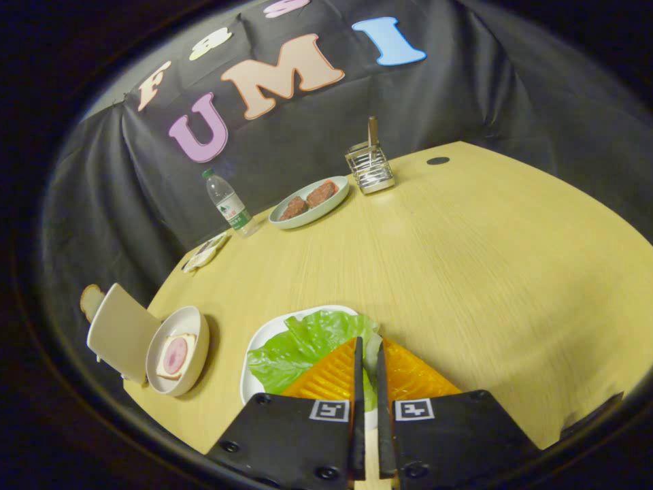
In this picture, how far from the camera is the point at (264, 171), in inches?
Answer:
31.2 inches
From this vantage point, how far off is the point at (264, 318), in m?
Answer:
0.281 meters
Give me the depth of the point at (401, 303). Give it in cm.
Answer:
19.5 centimeters
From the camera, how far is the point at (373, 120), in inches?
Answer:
13.6 inches
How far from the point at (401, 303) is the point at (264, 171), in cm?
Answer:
77.6 centimeters
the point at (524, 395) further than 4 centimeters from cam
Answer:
Yes
